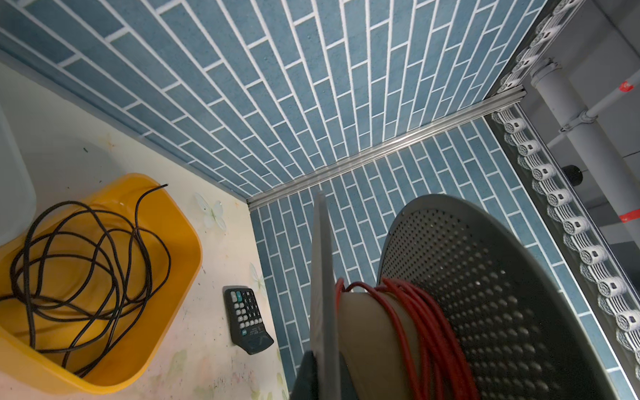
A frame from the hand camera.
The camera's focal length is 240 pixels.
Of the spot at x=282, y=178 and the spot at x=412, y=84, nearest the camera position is the spot at x=412, y=84.
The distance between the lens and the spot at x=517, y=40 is 23.5 inches.
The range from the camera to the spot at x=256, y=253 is 30.2 inches.
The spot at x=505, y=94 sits 30.5 inches from the camera.
